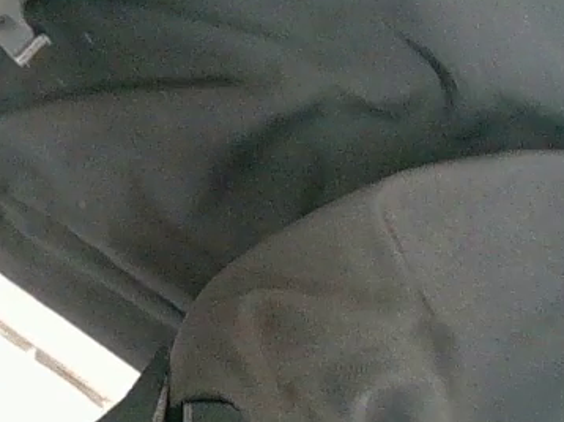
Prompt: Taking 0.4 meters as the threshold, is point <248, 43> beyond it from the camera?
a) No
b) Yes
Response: a) No

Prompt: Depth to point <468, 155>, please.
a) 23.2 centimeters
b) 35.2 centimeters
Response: a) 23.2 centimeters

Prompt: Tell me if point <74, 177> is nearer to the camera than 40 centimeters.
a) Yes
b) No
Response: a) Yes

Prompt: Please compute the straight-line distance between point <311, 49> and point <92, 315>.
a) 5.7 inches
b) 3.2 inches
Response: a) 5.7 inches

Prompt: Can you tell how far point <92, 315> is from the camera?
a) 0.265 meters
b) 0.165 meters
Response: a) 0.265 meters

